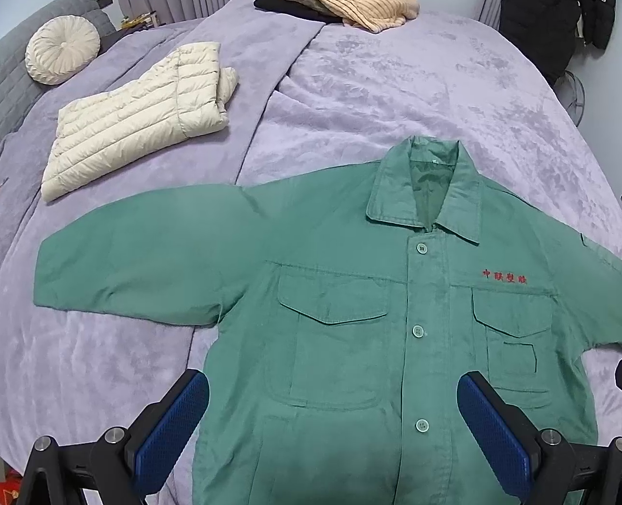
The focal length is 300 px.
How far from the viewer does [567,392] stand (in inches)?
9.25

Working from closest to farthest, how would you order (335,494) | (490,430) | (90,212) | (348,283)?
(490,430)
(335,494)
(348,283)
(90,212)

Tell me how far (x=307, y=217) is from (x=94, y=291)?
32.3 centimetres

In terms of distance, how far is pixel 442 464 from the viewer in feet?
0.693

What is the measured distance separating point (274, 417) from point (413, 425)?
5.58 inches

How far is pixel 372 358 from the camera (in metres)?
0.287

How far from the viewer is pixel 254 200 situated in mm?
404

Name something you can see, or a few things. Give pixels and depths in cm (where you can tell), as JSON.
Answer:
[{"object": "round cream cushion", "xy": [63, 51]}, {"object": "bed", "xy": [401, 77], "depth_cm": 58.1}, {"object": "folded cream puffer jacket", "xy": [134, 116], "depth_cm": 40.3}, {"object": "green button-up work jacket", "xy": [353, 323], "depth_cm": 31.3}]

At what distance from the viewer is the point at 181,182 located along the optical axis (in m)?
0.420

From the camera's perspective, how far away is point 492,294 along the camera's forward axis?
311 mm

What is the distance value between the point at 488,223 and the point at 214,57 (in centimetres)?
54.7

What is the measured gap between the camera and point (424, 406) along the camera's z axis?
0.789 feet

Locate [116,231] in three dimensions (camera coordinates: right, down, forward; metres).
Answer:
(-0.299, -0.040, 0.387)

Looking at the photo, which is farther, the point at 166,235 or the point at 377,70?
the point at 377,70

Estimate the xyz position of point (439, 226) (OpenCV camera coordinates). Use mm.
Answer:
(169, -37, 367)

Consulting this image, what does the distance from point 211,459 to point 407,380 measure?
8.84 inches

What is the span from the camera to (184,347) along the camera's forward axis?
12.52 inches

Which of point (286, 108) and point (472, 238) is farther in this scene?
point (286, 108)
